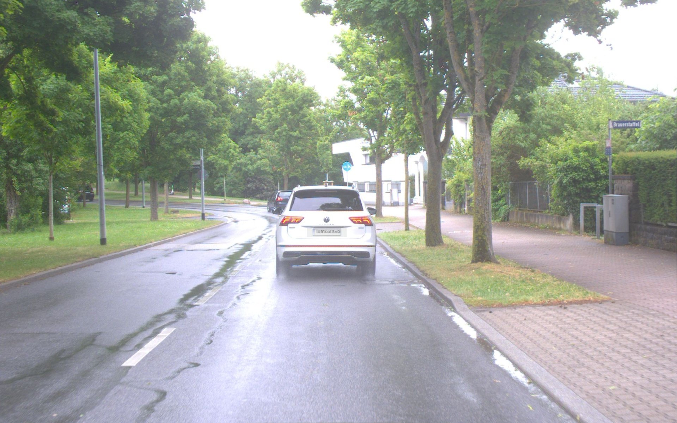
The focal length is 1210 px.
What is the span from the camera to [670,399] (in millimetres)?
8411

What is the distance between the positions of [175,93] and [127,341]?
45460 mm

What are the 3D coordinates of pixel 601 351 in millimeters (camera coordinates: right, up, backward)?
(2375, -1290, -10837)

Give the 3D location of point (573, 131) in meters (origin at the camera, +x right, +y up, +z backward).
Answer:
(7.92, 2.51, -40.35)

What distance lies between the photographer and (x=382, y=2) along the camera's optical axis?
2593 cm

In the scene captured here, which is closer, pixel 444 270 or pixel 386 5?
pixel 444 270

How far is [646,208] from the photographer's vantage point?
27.9 m

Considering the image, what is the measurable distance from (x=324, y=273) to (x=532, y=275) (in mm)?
3771

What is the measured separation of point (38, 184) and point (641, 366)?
43.3 metres

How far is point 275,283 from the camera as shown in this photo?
63.8 ft

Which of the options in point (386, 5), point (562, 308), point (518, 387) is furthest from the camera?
point (386, 5)

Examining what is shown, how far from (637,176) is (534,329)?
16.7 m

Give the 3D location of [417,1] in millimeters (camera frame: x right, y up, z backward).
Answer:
(1717, 4330, -25563)

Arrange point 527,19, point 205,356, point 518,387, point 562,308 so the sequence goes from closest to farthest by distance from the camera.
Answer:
point 518,387 → point 205,356 → point 562,308 → point 527,19

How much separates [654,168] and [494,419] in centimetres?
2018

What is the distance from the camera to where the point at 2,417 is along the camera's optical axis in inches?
318

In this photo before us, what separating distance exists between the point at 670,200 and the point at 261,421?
19653 mm

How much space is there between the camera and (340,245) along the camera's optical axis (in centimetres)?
2068

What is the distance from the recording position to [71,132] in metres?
36.2

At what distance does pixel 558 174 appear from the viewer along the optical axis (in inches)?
1490

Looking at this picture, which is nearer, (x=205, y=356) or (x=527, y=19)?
(x=205, y=356)

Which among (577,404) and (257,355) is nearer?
(577,404)

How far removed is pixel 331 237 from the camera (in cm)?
2070
